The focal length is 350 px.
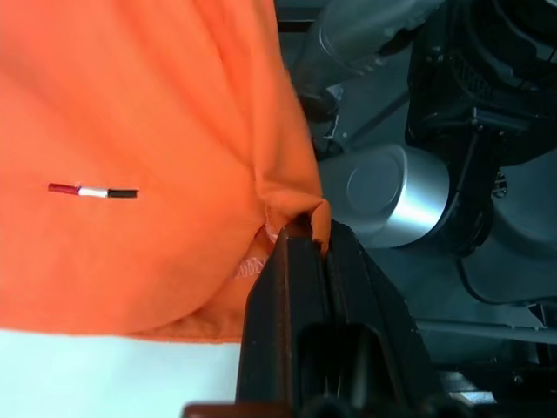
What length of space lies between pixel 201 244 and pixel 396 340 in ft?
0.210

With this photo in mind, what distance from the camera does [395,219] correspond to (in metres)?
0.272

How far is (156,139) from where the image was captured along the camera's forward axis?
112mm

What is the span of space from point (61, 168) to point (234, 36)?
0.073 meters

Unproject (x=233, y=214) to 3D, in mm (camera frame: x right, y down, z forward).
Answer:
(-13, 1, 104)

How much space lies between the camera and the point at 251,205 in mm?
103

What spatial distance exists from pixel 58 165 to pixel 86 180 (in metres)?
0.012

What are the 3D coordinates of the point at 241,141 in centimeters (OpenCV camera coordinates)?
(-1.1, -2.2, 10.7)

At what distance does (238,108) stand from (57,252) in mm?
75

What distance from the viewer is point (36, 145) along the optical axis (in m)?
0.117

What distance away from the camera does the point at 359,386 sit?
0.208ft

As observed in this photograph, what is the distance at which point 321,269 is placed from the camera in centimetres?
7.3

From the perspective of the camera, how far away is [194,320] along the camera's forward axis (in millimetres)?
104

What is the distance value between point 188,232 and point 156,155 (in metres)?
0.028

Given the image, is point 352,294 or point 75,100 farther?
point 75,100

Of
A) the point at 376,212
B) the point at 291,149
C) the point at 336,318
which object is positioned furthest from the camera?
the point at 376,212

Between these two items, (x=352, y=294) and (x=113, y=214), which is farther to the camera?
(x=113, y=214)

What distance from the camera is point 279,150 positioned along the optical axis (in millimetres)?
95

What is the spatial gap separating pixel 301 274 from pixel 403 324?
21 mm

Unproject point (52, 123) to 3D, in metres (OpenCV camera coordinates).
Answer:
(-0.078, -0.031, 0.118)

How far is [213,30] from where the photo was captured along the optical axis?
115mm

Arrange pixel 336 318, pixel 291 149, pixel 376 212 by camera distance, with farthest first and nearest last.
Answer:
pixel 376 212 → pixel 291 149 → pixel 336 318

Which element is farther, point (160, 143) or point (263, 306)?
point (160, 143)
